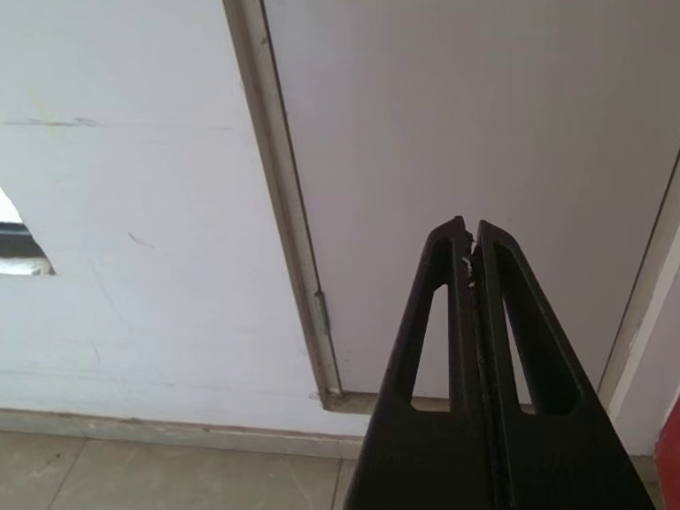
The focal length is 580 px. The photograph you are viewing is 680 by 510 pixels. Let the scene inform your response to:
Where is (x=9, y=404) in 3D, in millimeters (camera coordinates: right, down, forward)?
(-715, 328, 1366)

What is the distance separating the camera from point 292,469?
124.3cm

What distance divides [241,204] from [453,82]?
0.34m

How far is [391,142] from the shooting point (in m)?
0.76

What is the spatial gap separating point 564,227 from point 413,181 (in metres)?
0.22

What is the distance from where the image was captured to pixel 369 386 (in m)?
1.13

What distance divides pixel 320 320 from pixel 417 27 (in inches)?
21.15

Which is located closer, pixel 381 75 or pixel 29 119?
pixel 381 75

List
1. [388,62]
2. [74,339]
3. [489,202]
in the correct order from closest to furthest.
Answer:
1. [388,62]
2. [489,202]
3. [74,339]

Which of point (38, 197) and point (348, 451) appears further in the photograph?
point (348, 451)

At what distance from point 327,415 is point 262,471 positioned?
209 mm

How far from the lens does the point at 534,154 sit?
0.72 meters

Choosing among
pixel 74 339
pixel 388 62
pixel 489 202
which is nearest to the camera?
pixel 388 62

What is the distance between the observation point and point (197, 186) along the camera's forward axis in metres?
0.83

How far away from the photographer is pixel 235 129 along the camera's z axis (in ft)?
2.49

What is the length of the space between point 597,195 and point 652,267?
0.16m

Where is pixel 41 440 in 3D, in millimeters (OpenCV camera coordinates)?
(-663, 417, 1390)

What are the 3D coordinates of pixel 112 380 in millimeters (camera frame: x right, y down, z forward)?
(-446, 250, 1219)

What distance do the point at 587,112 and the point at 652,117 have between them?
7.9cm

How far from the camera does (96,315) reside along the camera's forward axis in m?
1.08

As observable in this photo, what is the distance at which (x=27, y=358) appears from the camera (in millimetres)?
1218

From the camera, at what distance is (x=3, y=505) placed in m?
1.30

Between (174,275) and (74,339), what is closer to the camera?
(174,275)
